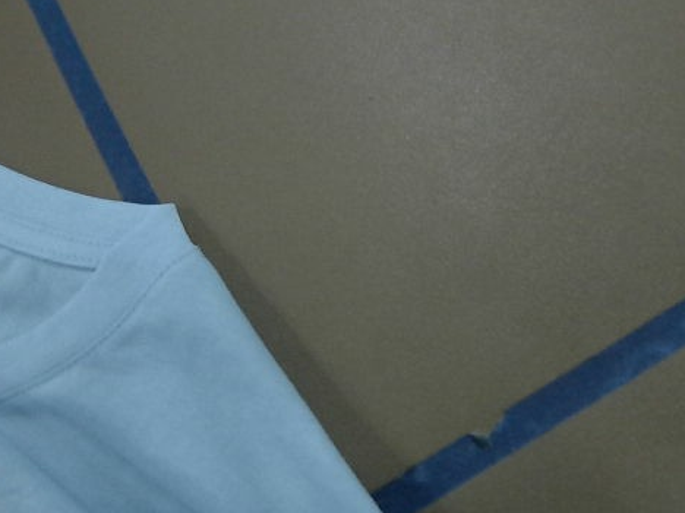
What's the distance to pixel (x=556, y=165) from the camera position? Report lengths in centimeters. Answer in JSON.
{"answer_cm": 19.4}
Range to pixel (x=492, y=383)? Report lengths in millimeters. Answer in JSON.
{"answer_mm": 175}
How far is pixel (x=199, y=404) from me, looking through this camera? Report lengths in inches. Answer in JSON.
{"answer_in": 7.6}
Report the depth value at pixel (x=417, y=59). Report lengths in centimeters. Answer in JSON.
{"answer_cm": 21.9}
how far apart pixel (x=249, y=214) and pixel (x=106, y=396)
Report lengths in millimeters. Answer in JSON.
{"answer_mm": 69}
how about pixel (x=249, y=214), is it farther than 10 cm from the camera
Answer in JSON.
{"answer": true}
